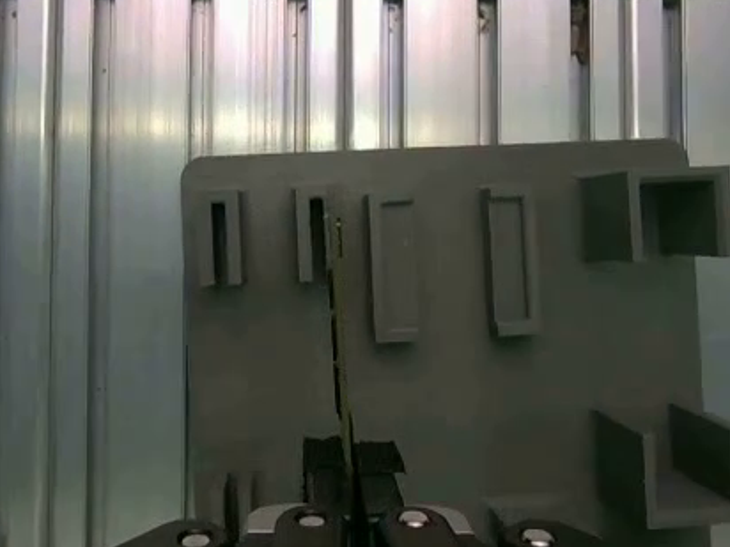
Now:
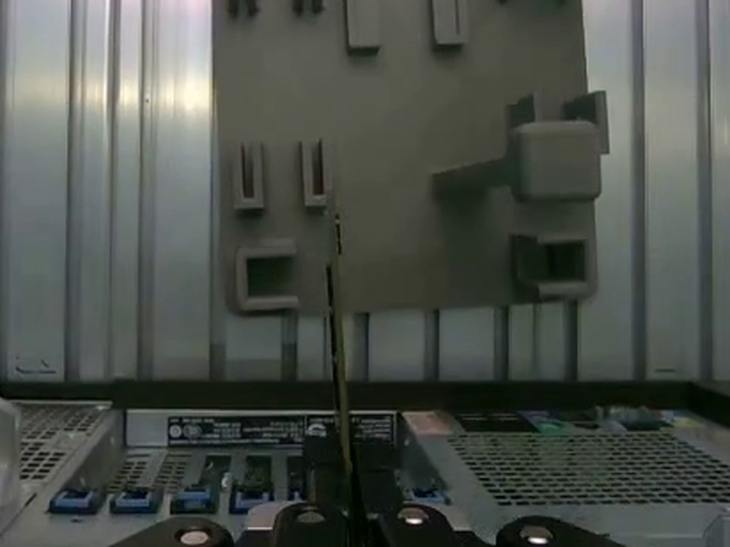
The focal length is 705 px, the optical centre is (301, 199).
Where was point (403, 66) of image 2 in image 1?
[447, 353]
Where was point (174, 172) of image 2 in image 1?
[131, 497]
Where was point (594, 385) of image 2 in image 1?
out of view
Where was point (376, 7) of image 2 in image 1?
[412, 280]
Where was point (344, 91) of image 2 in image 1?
[366, 388]
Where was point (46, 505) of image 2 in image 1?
out of view
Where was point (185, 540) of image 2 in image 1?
on the gripper
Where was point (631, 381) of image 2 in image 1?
out of view
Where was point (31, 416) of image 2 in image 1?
out of view
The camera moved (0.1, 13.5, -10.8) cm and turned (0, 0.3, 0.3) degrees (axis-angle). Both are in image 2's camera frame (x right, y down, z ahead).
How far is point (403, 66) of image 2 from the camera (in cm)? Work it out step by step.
In image 1: (447, 353)
Lens distortion: small
Without the rotation = (447, 353) rotated by (0, -0.3, -0.3) degrees = (444, 352)
Shift in y = 352 - 66 = 286 px
Pixels from centre = 352 - 199 = 153 px
Depth = (focal length * move down - pixels from centre * move ahead) / shift = (705 * 13.5 - 153 * (-10.8)) / 286 = (9517.5 - (-1652.4)) / 286 = 11169.9 / 286 = 39.1 cm
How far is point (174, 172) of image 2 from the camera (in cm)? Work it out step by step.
In image 1: (131, 497)
Lens distortion: small
Without the rotation = (131, 497) rotated by (0, -0.3, -0.3) degrees = (129, 498)
Shift in y = 498 - 172 = 326 px
Pixels from centre = 498 - 199 = 299 px
Depth = (focal length * move down - pixels from centre * move ahead) / shift = (705 * 13.5 - 299 * (-10.8)) / 326 = (9517.5 - (-3229.2)) / 326 = 12746.7 / 326 = 39.1 cm
